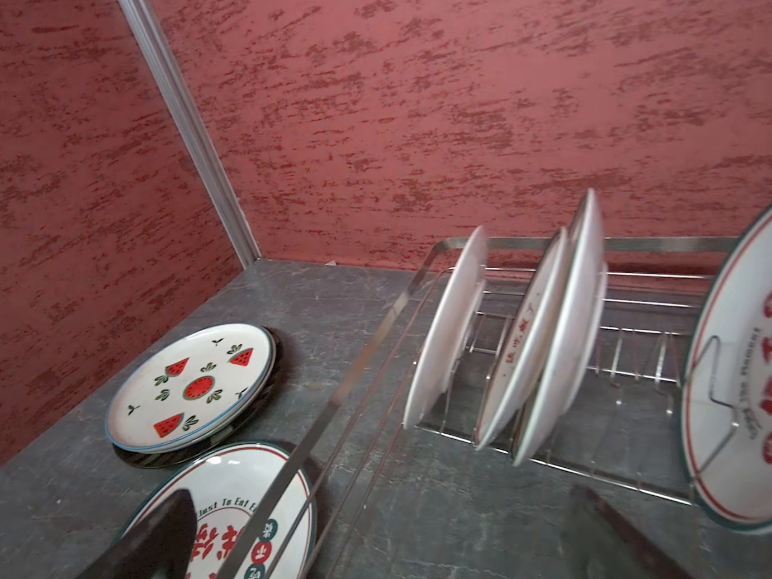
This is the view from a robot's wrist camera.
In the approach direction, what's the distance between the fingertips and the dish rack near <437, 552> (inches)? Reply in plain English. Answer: Only counting the approach direction, the dish rack near <437, 552> is forward of the fingertip plane by 4.6 in.
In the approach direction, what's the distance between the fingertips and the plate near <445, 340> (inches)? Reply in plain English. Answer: Only counting the approach direction, the plate near <445, 340> is forward of the fingertip plane by 6.6 in.
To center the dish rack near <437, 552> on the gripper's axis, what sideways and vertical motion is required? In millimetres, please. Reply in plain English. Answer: The sideways and vertical offset from the gripper's axis to the dish rack near <437, 552> is 53 mm right and 211 mm down.
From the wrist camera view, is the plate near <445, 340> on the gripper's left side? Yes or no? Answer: no
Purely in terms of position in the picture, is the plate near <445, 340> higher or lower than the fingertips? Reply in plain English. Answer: The plate near <445, 340> is higher in the picture.
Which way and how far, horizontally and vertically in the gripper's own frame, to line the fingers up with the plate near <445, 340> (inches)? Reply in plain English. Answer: The in-plane displacement from the gripper axis to the plate near <445, 340> amounts to 2.1 in right and 2.4 in down.
